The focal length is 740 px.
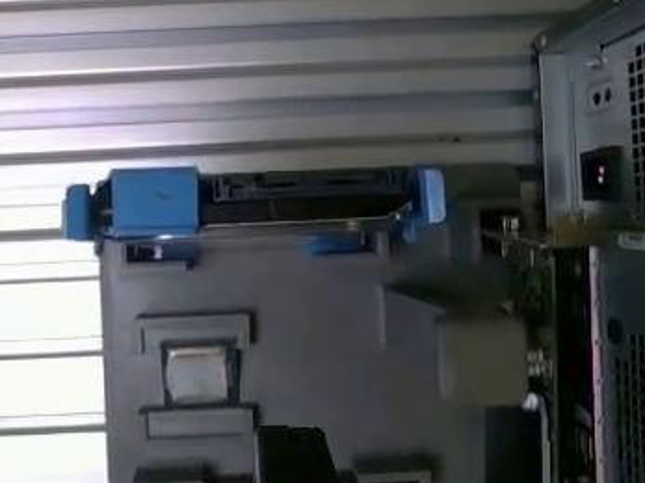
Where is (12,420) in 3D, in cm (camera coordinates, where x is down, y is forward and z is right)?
(9.3, 36.5, -16.0)

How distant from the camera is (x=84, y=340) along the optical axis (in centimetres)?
36.8

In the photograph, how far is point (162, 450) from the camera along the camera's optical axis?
14.42 inches

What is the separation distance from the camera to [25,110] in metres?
0.364

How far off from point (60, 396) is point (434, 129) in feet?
0.780

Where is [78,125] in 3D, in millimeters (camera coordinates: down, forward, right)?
(-60, 367, -126)

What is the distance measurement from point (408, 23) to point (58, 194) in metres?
0.202

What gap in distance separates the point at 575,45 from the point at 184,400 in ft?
0.847

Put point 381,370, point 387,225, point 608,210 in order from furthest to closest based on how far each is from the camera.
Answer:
point 381,370 → point 608,210 → point 387,225

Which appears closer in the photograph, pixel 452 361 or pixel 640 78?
pixel 452 361

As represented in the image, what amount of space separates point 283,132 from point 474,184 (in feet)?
0.335

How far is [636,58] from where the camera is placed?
1.062 feet

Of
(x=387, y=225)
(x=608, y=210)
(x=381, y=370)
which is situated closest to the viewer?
(x=387, y=225)

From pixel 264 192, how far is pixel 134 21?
0.193 m

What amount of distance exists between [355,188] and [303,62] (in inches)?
6.81

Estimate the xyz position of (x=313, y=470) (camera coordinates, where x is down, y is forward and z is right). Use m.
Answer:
(0.043, 0.139, -0.002)

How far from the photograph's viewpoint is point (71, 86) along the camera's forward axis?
36.7 centimetres

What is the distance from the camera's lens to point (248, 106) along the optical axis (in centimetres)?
37.8

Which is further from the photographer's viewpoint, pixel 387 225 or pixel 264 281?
pixel 264 281

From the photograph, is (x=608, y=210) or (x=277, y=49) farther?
(x=277, y=49)

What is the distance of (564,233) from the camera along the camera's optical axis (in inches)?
10.47

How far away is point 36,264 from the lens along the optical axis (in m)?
0.366

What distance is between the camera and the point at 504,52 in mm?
393
